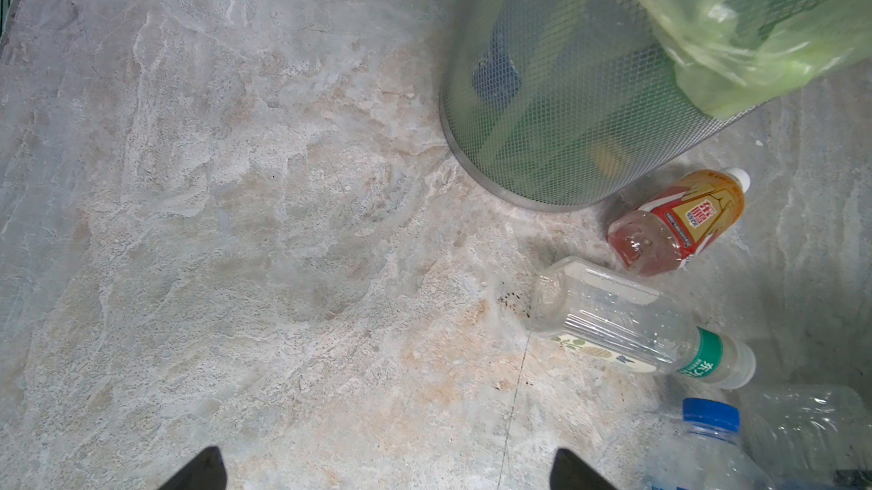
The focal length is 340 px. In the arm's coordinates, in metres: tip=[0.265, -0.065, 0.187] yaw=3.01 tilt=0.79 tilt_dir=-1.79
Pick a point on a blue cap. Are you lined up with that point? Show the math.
Blue cap: pixel (712, 414)
Spot straight below the gripper: (362, 416)
Offset right in the picture ~ 0.260 m
Offset up in the picture ~ 0.001 m
Picture right, in the arm's axes = (cos(yaw), sin(yaw)) = (cos(3.01), sin(3.01)) = (-0.991, 0.131)
Picture up, in the arm's axes = (-sin(yaw), cos(yaw)) = (-0.131, -0.991)
Move = offset right * picture right + offset up * picture up = 0.260 * (-0.991, 0.131) + 0.001 * (-0.131, -0.991) = (-0.258, 0.033) m
New position = tip + move = (0.265, -0.065) + (-0.258, 0.033) = (0.007, -0.032) m
Distance to move = sqrt((-0.258)**2 + 0.033**2) = 0.260 m
Lined up (within 0.02 m)? 0.260 >= 0.02, so no
